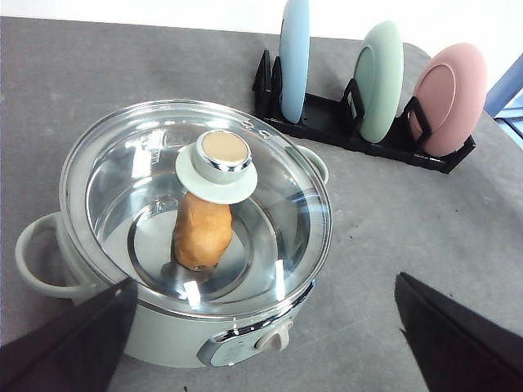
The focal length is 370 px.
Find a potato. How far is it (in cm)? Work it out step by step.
Position in the image: (202, 233)
Endpoints: (175, 227), (229, 242)
Apparent span = sqrt((229 - 175)^2 + (242 - 227)^2) = 56 px
Actual span ≈ 5.7 cm
Depth = focal length * actual span / apparent span = 370 * 5.7 / 56 = 37.7 cm
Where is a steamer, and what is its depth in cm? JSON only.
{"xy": [164, 327], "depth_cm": 27.6}
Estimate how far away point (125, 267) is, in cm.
37.4
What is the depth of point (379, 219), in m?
0.600
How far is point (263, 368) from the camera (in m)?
0.397
